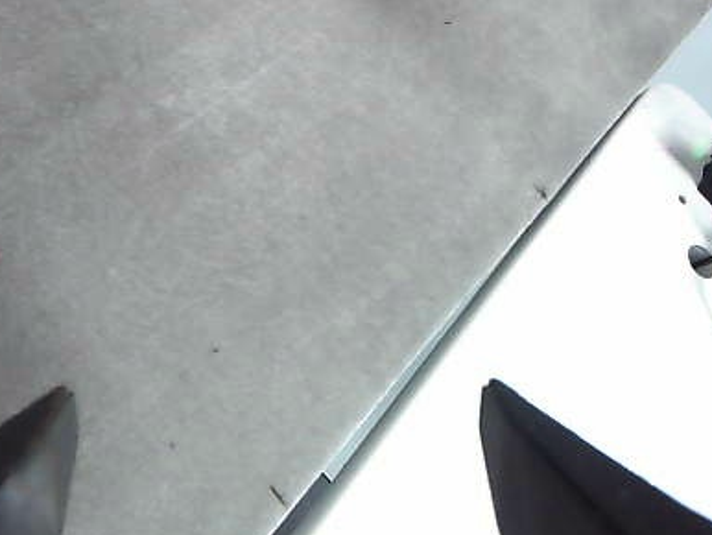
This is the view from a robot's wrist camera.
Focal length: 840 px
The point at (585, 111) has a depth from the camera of 490 millimetres.
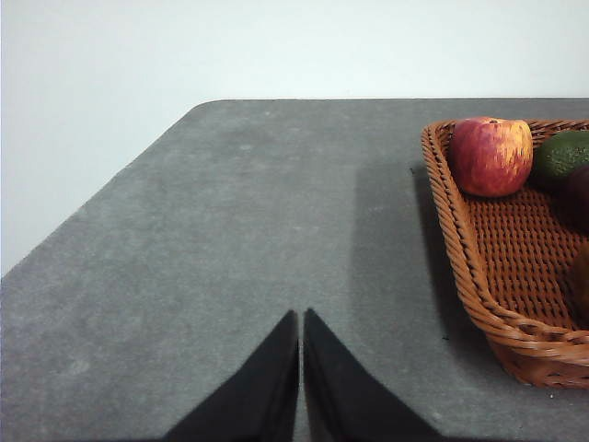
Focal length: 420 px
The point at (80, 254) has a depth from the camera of 356 millimetres.
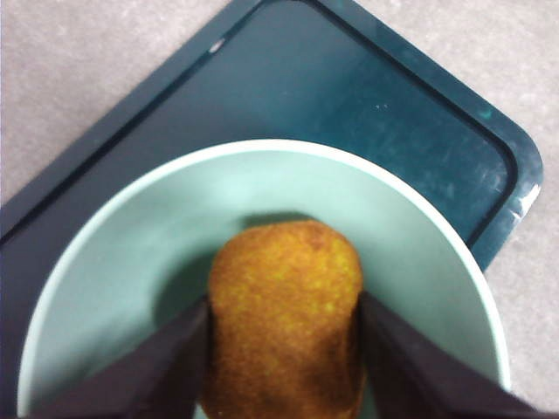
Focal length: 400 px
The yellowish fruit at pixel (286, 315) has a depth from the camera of 105 millimetres.
